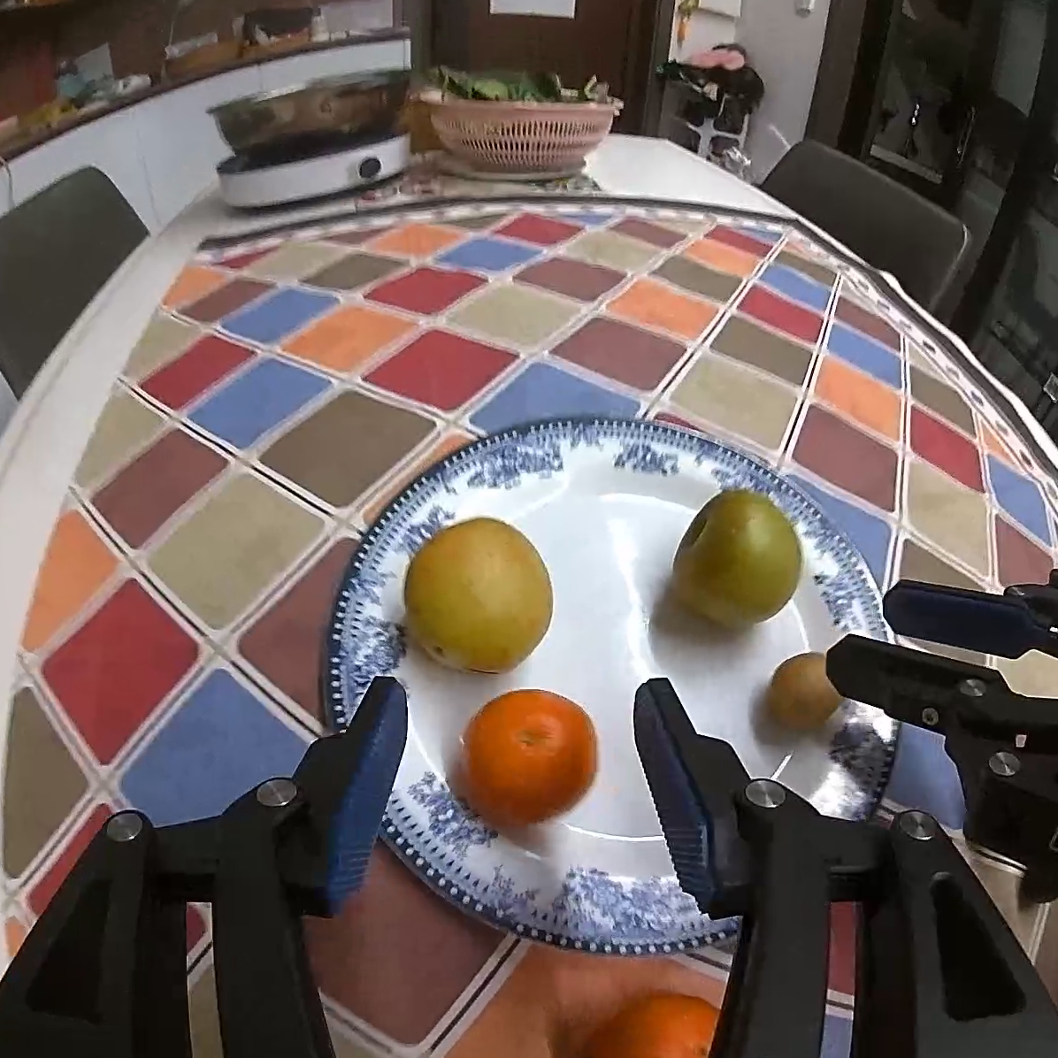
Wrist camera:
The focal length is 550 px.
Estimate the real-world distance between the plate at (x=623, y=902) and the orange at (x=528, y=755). about 0.06 m
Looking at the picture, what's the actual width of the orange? about 0.04 m
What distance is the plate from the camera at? about 0.13 m
